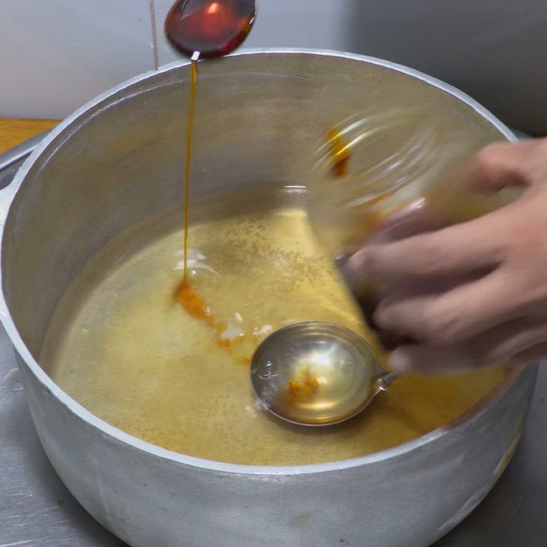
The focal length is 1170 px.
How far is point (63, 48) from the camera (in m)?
0.887
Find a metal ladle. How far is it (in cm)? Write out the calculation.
Pixel: (316, 373)
Opposite edges: (250, 370), (398, 376)
Apparent size = sqrt((398 - 250)**2 + (376 - 370)**2) = 148 px
True size ~ 9.5 cm
Distance from the camera = focal length * true size / apparent size = 1170 * 9.5 / 148 = 75.1 cm
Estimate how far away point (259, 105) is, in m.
0.840
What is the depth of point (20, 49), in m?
0.890
